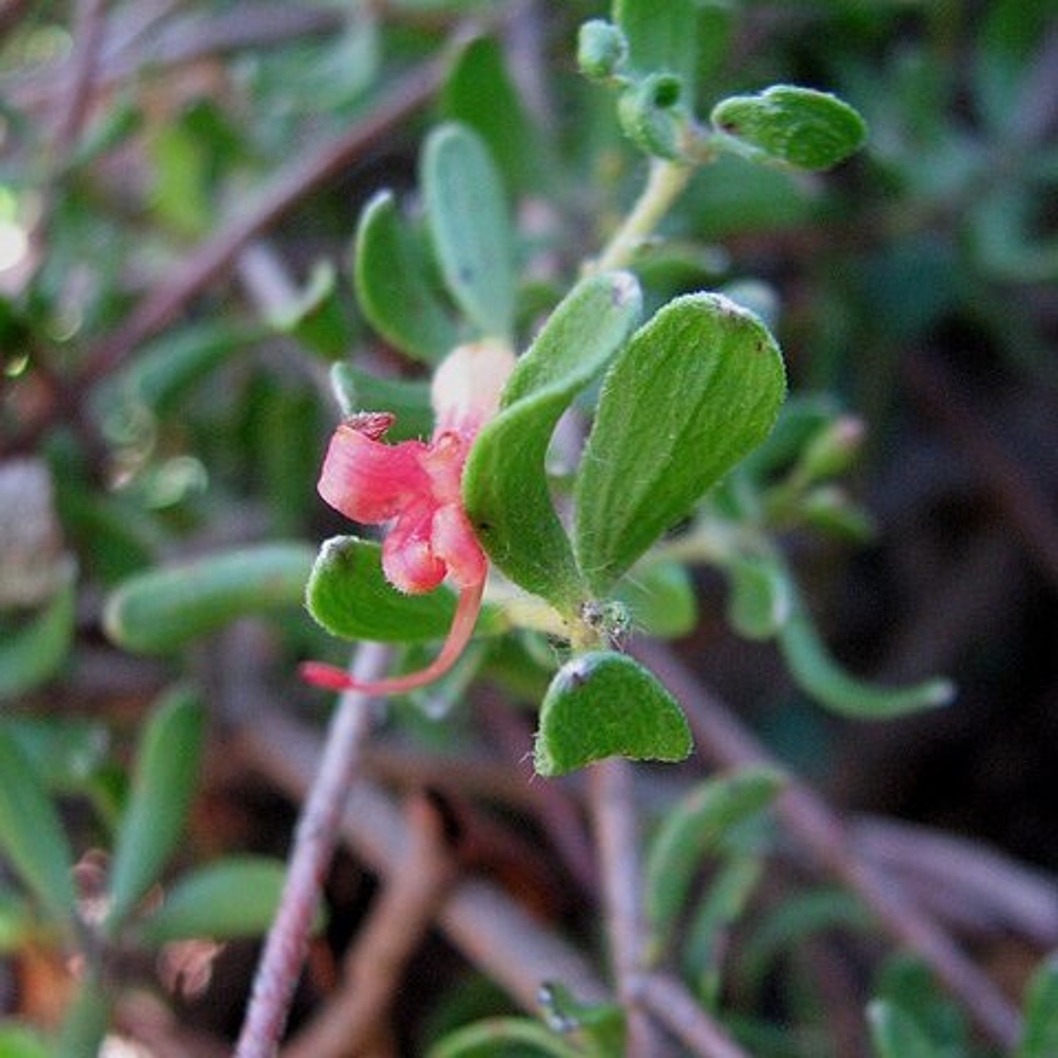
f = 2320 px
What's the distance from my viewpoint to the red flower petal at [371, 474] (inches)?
Estimated at 5 inches.
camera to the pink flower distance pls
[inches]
Around 6 inches.
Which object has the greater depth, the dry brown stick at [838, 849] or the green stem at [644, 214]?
The dry brown stick sits farther back.
